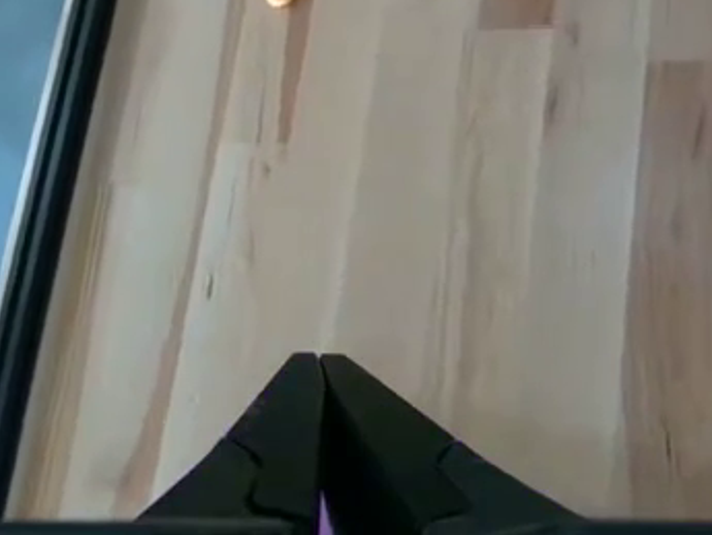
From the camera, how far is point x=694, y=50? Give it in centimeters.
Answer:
I'd estimate 34.4 cm.
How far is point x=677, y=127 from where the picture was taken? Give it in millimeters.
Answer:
It's about 338 mm away.
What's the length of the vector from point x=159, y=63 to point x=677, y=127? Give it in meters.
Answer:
Looks like 0.295 m.
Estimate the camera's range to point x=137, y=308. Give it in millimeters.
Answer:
I'd estimate 383 mm.
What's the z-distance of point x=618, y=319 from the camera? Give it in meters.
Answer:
The camera is 0.325 m from point x=618, y=319.
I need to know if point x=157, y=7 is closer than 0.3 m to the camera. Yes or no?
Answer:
No.
